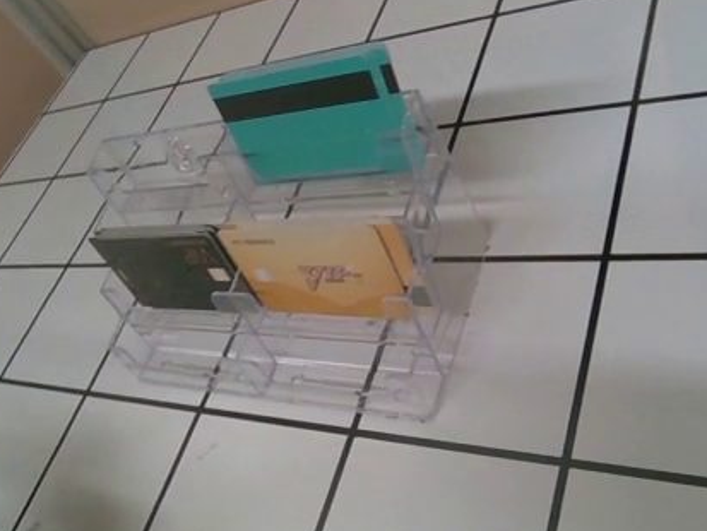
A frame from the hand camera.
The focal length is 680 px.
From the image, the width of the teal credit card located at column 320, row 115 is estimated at 5.2 centimetres.
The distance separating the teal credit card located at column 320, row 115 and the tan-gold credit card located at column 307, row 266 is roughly 6.5 centimetres.
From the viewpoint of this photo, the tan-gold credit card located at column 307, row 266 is 30.7 centimetres away.
